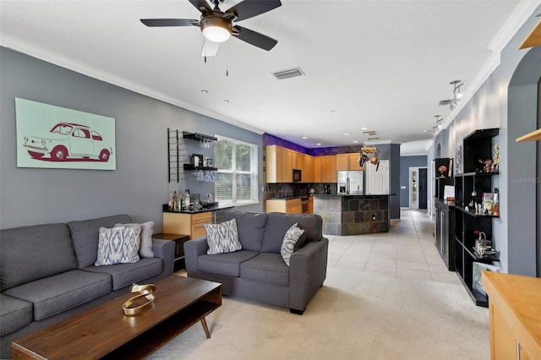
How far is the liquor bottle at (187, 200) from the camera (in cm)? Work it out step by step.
Endpoints: (187, 188), (187, 209)
Real size ≈ 33.8 cm
Size in pixels = 209 - 188 = 21 px
Focal length ≈ 270 px
Depth = focal length * real size / size in pixels = 270 * 33.8 / 21 = 434.6 cm
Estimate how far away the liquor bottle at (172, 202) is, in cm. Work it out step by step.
Endpoints: (172, 191), (170, 210)
Real size ≈ 31.1 cm
Size in pixels = sqrt((172 - 170)^2 + (210 - 191)^2) = 19 px
Depth = focal length * real size / size in pixels = 270 * 31.1 / 19 = 441.9 cm
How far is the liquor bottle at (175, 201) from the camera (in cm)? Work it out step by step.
Endpoints: (175, 191), (175, 211)
Real size ≈ 32.8 cm
Size in pixels = 211 - 191 = 20 px
Depth = focal length * real size / size in pixels = 270 * 32.8 / 20 = 442.8 cm
